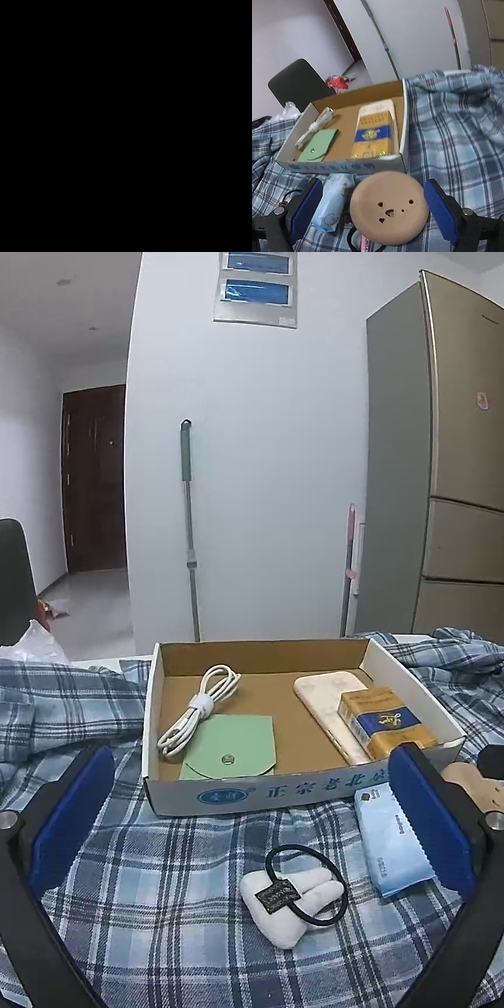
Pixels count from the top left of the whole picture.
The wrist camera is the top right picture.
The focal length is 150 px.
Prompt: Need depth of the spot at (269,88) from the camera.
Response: 0.863 meters

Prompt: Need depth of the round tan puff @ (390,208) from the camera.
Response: 0.129 meters

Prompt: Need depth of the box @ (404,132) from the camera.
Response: 0.180 meters

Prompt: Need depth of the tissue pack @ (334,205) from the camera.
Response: 0.148 meters

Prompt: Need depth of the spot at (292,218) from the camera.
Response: 0.058 meters

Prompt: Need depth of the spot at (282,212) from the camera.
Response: 0.060 meters

